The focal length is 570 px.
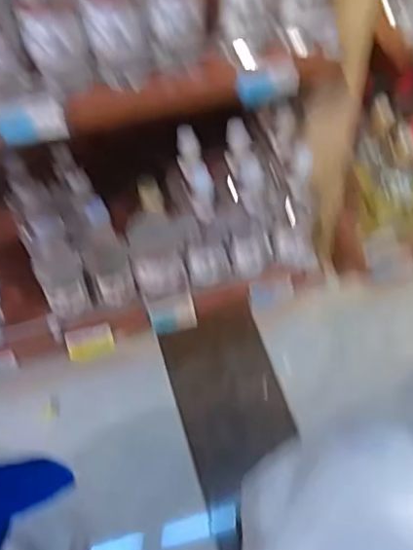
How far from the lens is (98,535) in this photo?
972 mm

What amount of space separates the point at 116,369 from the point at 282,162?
1.739 feet

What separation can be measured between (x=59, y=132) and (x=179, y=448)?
61.0 cm

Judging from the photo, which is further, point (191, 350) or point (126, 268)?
point (191, 350)

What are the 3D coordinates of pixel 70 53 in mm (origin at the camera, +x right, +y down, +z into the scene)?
(-173, -283, 696)

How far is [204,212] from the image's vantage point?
0.92 metres

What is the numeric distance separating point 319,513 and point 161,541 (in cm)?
59.3

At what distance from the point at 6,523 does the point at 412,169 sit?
0.90m

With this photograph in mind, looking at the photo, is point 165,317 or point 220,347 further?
point 220,347

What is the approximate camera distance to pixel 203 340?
47.17 inches

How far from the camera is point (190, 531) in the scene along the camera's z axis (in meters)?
1.04

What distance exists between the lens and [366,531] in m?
0.49

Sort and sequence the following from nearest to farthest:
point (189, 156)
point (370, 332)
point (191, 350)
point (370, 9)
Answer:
point (370, 9) < point (189, 156) < point (191, 350) < point (370, 332)

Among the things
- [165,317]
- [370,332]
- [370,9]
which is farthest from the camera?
[370,332]

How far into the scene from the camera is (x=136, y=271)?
99.0 centimetres

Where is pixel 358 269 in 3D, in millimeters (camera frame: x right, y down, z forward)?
(330, -15, 1280)

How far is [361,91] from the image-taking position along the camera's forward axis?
0.94 metres

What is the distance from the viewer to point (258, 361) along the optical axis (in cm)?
122.5

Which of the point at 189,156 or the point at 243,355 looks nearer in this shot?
the point at 189,156

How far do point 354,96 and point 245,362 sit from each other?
22.59 inches

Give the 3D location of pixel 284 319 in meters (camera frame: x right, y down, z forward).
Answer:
(0.168, 0.095, 1.272)

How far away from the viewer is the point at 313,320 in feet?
4.32

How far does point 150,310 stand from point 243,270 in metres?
0.18
